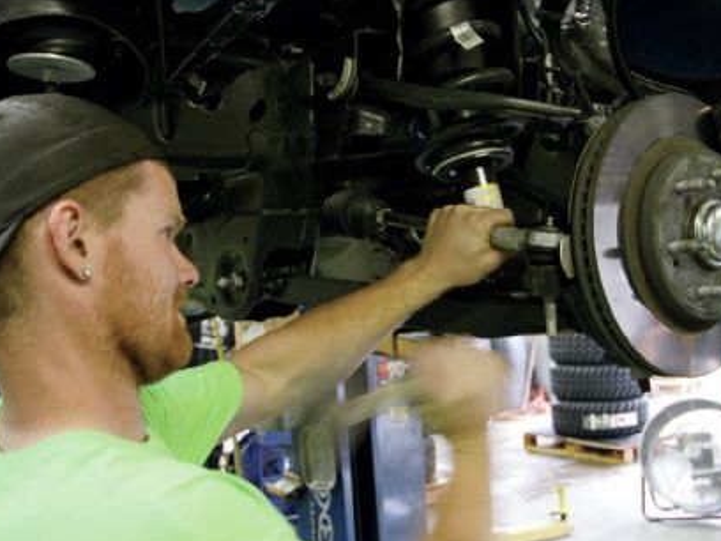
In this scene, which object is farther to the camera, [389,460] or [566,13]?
[389,460]

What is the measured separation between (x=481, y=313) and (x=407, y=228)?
226 mm

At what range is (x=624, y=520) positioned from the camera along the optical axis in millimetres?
4912

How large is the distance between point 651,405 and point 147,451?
7.65m

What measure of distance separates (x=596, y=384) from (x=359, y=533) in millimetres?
3541

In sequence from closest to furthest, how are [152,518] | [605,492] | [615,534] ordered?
[152,518] < [615,534] < [605,492]

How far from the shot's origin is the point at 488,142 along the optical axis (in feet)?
4.62

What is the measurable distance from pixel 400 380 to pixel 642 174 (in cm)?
52

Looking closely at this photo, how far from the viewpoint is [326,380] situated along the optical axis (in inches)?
61.6

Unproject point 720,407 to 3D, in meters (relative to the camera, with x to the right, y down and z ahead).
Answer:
(1.94, 0.74, 4.81)

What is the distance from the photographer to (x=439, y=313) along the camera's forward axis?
1.73m

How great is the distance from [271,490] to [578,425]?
342cm

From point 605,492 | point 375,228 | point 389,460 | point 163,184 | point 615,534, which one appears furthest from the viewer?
point 605,492

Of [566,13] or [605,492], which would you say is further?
[605,492]

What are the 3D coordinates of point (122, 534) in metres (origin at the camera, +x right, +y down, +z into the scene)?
(-0.20, 0.22, 0.73)

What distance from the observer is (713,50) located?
2044 millimetres

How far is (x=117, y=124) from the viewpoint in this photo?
1.01 meters

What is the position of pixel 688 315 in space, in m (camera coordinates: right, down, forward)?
(0.50, 0.07, 1.36)

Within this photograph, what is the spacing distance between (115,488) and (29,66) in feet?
2.66

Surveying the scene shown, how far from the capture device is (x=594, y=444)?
21.0 ft

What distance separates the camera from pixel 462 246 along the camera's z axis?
1363 mm

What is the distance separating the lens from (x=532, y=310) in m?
1.59

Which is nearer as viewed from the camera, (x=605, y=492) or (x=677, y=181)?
(x=677, y=181)
